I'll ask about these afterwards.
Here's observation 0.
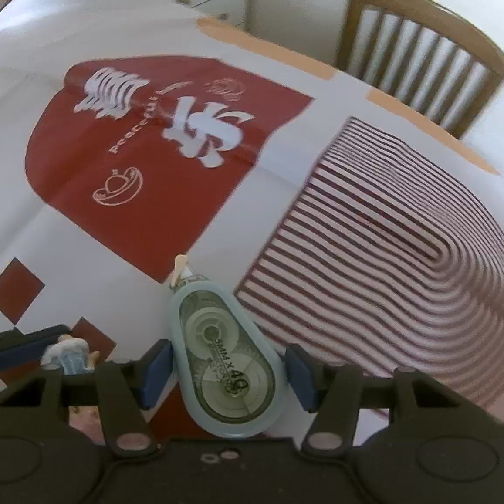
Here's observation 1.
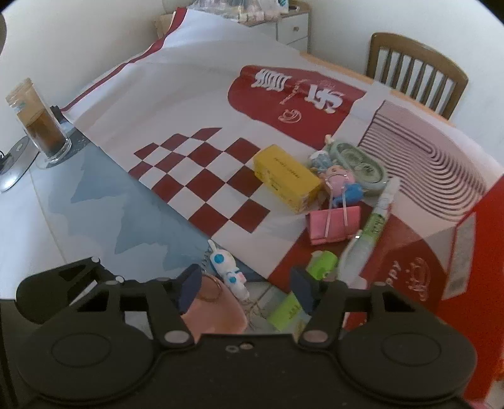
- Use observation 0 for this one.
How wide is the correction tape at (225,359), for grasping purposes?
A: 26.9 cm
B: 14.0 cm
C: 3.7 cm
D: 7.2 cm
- C
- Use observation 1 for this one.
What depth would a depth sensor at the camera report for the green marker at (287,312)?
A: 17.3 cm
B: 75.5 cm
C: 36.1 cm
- A
